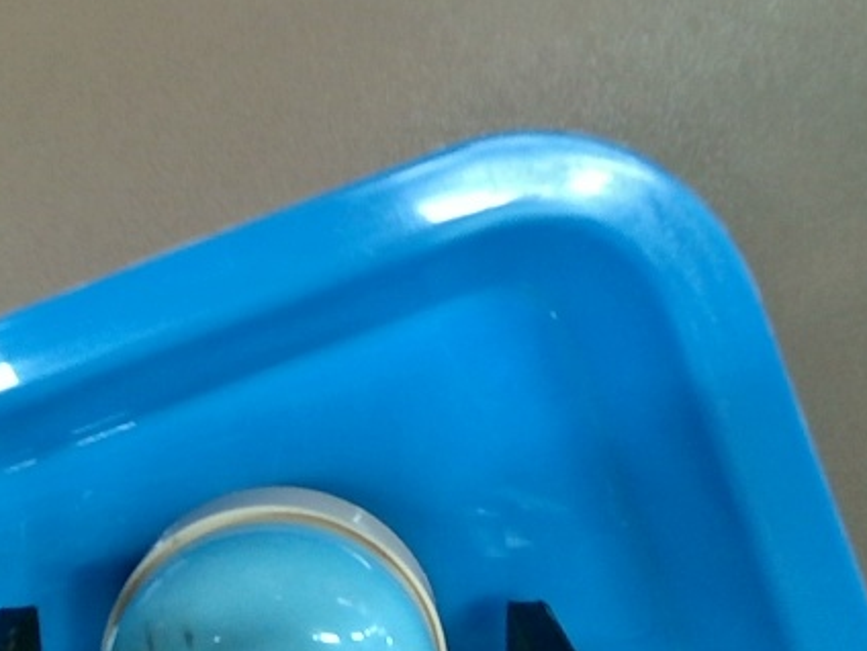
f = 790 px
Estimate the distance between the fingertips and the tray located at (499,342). The fingertips are 7.4 cm from the tray located at (499,342).
